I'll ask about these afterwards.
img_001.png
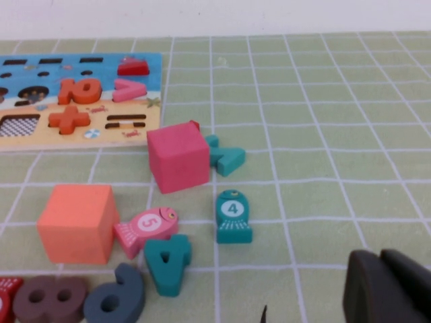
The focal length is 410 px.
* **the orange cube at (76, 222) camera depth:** 9 inches
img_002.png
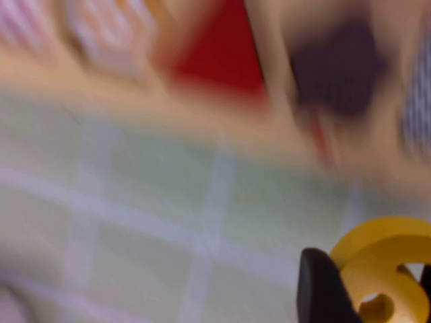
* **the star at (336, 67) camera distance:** 6 inches
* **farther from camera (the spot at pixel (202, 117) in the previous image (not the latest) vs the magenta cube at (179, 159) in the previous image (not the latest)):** the spot at pixel (202, 117) in the previous image (not the latest)
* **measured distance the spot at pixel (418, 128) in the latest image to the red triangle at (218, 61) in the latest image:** 3 inches
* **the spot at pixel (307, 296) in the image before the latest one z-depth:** 9 inches
